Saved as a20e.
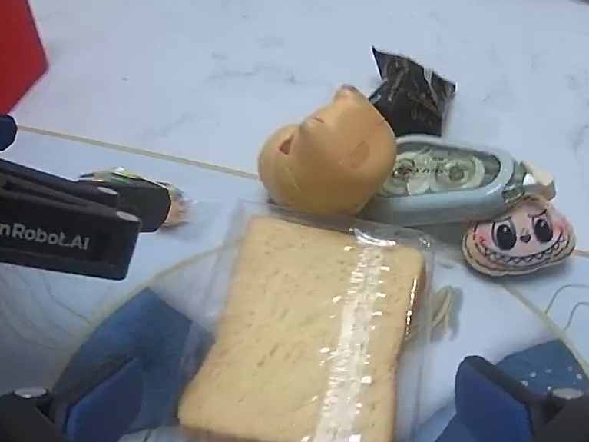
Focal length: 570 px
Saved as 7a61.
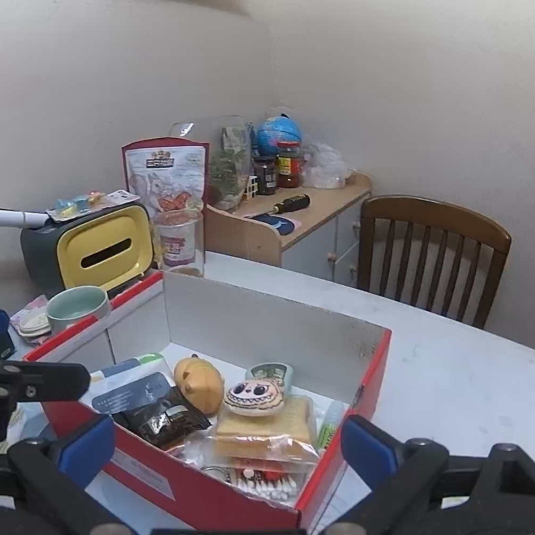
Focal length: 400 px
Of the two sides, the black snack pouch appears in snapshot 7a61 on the left.
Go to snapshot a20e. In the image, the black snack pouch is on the right.
